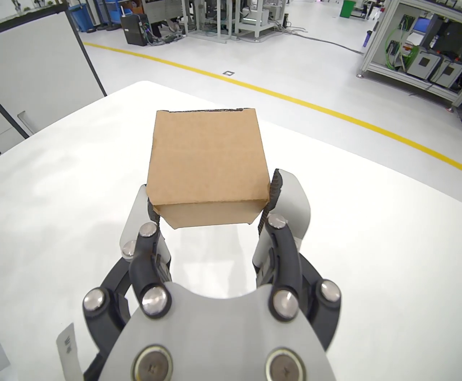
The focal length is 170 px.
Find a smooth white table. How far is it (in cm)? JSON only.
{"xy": [72, 173], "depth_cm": 35.3}
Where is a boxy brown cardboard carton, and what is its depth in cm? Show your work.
Pixel: (207, 158)
Edge pixels: (148, 170), (267, 167)
Span in pixels = sqrt((267 - 148)^2 + (170 - 167)^2) = 119 px
Real span ≈ 8.3 cm
Distance from the camera = focal length * real span / span in pixels = 170 * 8.3 / 119 = 11.9 cm
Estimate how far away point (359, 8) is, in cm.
439.0
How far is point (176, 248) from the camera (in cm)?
26.1
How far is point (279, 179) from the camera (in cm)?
11.0
